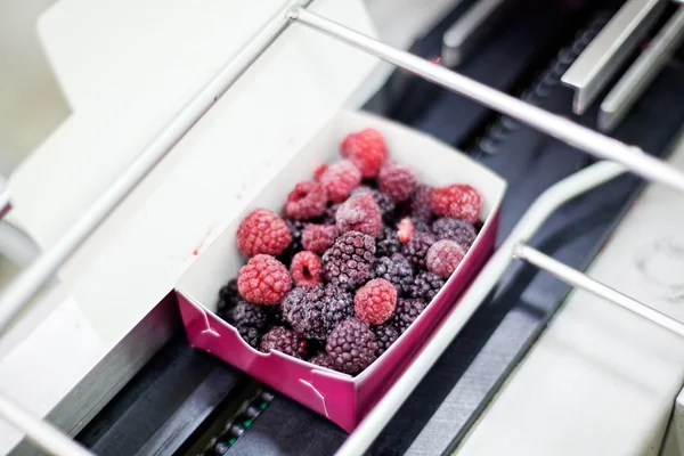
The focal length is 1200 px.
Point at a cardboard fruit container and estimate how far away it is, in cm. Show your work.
Location: (395, 360)
Opposite edges: (242, 369), (458, 153)
Size in the image = √((458 - 242)² + (369 - 153)²) = 305 px
Real size ≈ 11.7 cm
Depth = focal length · real size / size in the image = 1200 · 11.7 / 305 = 46.0 cm
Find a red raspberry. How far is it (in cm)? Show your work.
Location: (263, 281)
Opposite edges: (237, 281), (291, 281)
Size in the image = 291 - 237 = 54 px
Real size ≈ 2.0 cm
Depth = focal length · real size / size in the image = 1200 · 2.0 / 54 = 44.4 cm
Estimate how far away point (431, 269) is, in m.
0.462
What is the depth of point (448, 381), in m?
0.457
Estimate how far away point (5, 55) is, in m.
0.465
